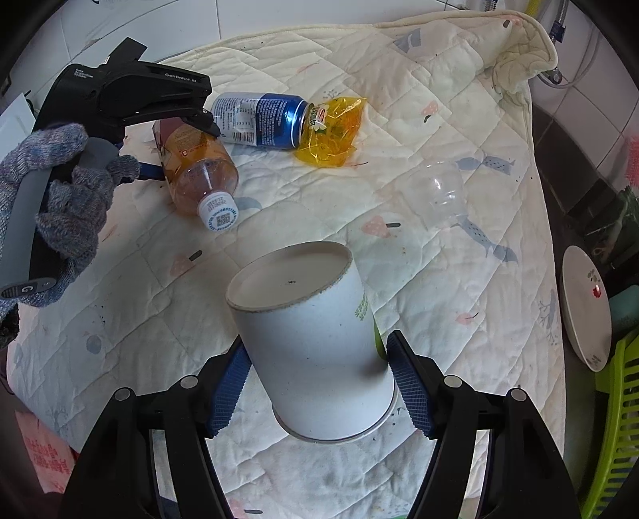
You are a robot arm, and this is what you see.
**Depth to the point at x=528, y=232, please.**
0.210 m

**I'm checking: the paper cup located at x=311, y=343 further than 0.065 m from the camera? Return a boolean.**
true

**Between the point at x=266, y=323 and the point at x=528, y=232, what's the distance?**
0.301 m

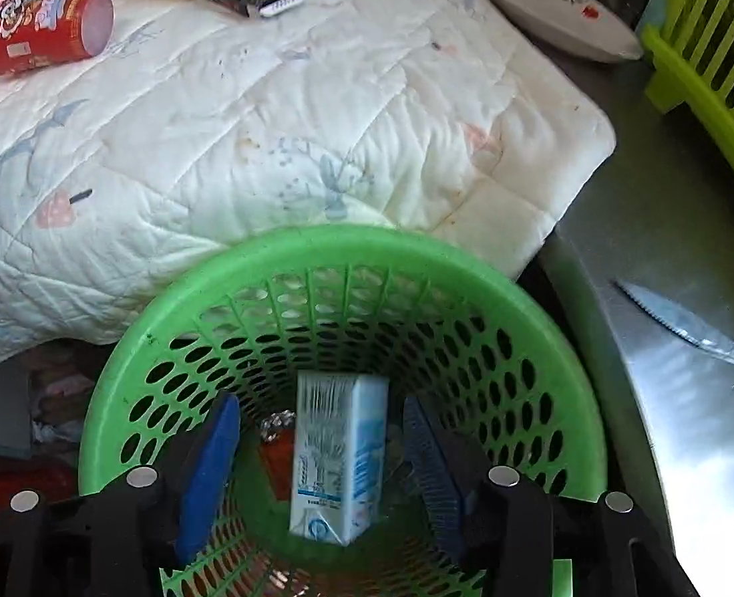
**Depth to the point at x=339, y=331, please.**
0.302 m

**I'm checking: the green perforated basket located at x=333, y=243 further than 0.4 m from the camera? Return a boolean.**
false

**Between the green perforated basket located at x=333, y=243 and the point at x=271, y=364, what's the distance?**
0.137 m

